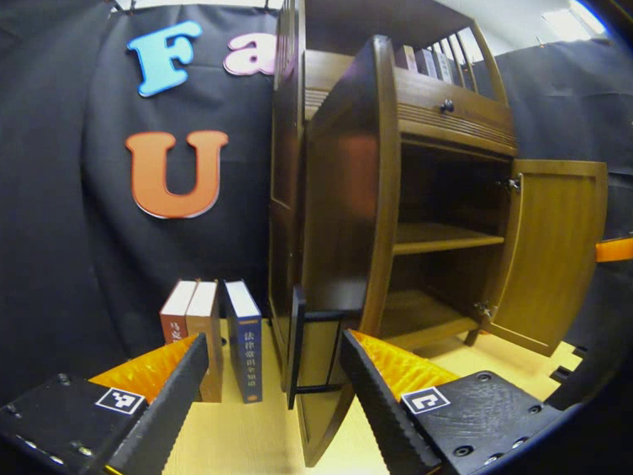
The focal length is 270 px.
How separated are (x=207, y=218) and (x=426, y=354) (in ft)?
2.480

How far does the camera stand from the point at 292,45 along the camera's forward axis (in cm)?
35.9

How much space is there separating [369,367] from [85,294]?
78.9 cm

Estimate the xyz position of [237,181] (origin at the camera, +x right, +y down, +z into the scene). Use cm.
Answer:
(-23.4, -19.1, 76.1)

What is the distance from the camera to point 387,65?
0.108m

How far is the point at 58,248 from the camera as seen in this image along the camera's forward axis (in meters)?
0.429

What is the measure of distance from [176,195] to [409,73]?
70.2 cm

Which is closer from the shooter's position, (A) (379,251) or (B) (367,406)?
(B) (367,406)

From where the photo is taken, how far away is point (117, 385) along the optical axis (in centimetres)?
6.8

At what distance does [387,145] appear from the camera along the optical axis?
119 millimetres

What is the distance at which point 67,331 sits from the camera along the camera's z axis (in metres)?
0.429

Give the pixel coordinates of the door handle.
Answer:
(297,350)

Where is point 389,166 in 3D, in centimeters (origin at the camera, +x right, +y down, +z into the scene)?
(3.6, -3.8, 12.1)

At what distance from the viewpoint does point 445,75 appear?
24.27 inches

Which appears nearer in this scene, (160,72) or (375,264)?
(375,264)

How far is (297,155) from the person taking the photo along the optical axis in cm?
37.2

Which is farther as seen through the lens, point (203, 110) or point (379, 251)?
point (203, 110)

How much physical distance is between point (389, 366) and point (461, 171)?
76.7 centimetres
